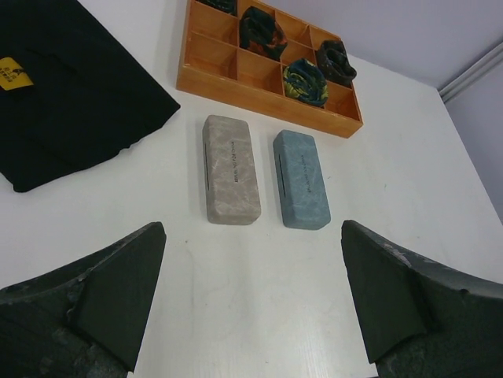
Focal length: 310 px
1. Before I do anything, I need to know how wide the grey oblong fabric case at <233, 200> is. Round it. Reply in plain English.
Best guess: 7 centimetres.
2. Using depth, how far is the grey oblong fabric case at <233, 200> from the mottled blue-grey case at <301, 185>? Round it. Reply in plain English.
Looks like 12 centimetres.
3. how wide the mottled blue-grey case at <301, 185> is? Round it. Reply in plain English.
Something like 7 centimetres.
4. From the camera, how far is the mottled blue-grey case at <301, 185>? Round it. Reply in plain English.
46 centimetres from the camera.
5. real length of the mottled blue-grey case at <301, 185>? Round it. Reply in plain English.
It's about 16 centimetres long.
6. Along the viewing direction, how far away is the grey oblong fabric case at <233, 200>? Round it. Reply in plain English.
Looks like 40 centimetres.
